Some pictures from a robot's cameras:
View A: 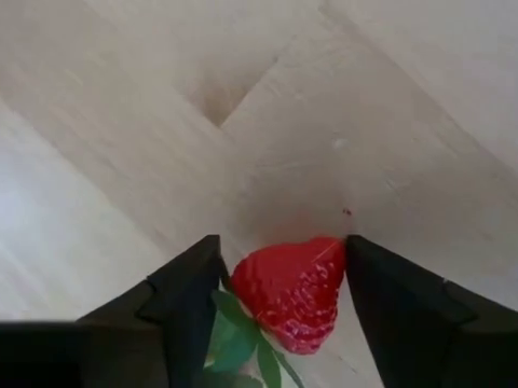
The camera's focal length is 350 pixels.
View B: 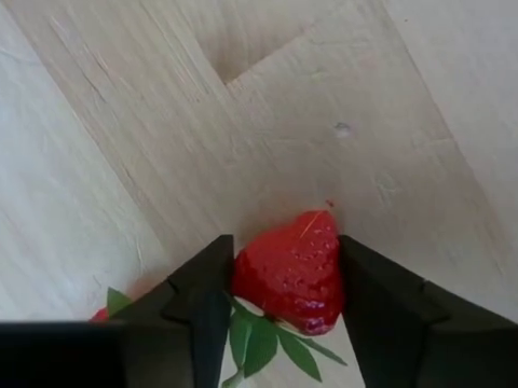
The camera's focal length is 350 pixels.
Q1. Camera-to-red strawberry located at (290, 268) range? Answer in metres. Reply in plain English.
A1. Approximately 0.089 m.

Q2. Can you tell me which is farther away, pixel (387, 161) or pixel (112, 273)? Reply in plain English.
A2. Pixel (112, 273), it's more distant.

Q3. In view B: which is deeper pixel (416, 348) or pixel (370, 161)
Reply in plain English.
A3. Pixel (370, 161) is farther.

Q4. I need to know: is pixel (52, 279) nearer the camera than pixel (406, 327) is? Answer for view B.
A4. No

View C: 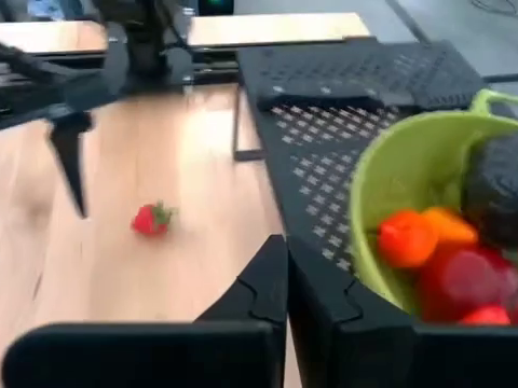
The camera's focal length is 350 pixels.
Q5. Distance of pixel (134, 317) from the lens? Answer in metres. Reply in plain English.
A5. Roughly 0.329 m.

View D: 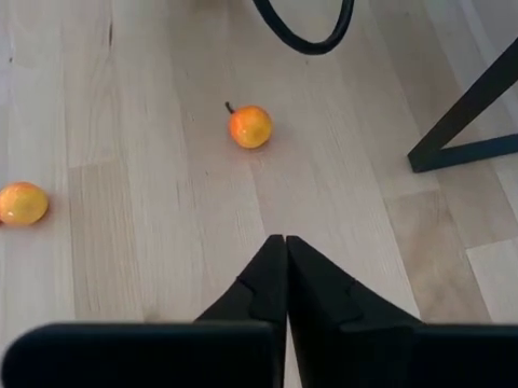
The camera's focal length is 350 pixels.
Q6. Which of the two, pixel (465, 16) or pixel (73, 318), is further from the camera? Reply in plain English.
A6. The more distant is pixel (465, 16).

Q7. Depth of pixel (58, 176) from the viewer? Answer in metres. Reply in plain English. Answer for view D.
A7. Maybe 0.269 m.

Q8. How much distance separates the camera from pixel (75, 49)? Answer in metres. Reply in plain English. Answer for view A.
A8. I'd estimate 0.111 m.

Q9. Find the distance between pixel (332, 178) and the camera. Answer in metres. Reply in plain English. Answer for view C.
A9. The camera is 0.251 m from pixel (332, 178).

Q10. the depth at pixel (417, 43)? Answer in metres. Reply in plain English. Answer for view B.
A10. 0.093 m from the camera.

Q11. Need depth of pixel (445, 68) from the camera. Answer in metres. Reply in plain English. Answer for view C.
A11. Approximately 0.341 m.

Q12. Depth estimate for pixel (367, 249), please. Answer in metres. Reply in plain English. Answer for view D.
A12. I'd say 0.257 m.

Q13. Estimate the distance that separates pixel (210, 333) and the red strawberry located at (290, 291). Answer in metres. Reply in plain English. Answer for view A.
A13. About 0.024 m apart.

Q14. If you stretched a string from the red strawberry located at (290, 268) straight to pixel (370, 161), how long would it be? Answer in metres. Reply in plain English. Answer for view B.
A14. roughly 0.039 m

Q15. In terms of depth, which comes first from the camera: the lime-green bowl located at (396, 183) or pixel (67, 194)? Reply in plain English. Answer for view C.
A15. The nearer one is the lime-green bowl located at (396, 183).

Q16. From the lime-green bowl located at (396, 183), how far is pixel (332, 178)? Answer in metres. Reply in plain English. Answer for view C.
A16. roughly 0.056 m

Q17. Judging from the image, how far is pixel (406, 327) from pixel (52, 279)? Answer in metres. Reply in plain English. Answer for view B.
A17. Just about 0.123 m.

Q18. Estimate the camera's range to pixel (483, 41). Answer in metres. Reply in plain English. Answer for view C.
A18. It's about 2.312 m away.

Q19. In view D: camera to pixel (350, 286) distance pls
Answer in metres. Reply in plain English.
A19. Depth: 0.072 m.

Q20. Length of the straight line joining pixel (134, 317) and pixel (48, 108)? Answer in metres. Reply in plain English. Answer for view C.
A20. Close to 0.202 m.

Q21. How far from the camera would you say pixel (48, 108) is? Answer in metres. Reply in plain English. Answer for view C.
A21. 0.228 m or so.

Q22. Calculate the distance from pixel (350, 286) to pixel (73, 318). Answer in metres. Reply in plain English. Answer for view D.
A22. I'd say 0.231 m.

